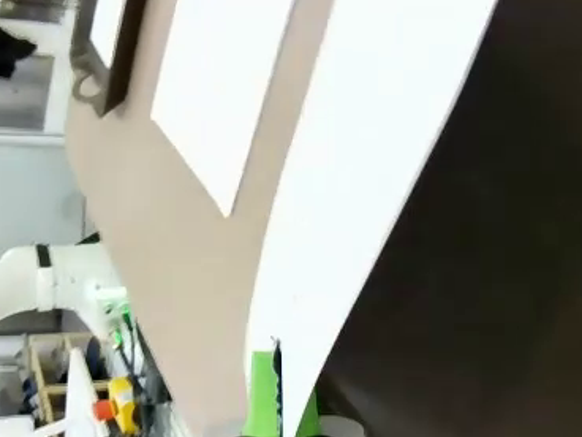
(1) Depth estimate for the spot at pixel x=40, y=116, please. I need it in cm. No need to be exact.
Solution: It's about 428 cm away.
(2) Depth estimate for the spot at pixel x=421, y=320, please. I need it in cm. No need to be exact.
Solution: It's about 25 cm away.
(3) Depth estimate for the spot at pixel x=5, y=21, please. I need it in cm. No need to be exact.
Solution: It's about 371 cm away.
(4) Depth estimate for the spot at pixel x=179, y=360, please. I need it in cm. No need to be exact.
Solution: It's about 51 cm away.
(5) Depth estimate for the spot at pixel x=182, y=130, please. I need it in cm. No need to be exact.
Solution: It's about 50 cm away.
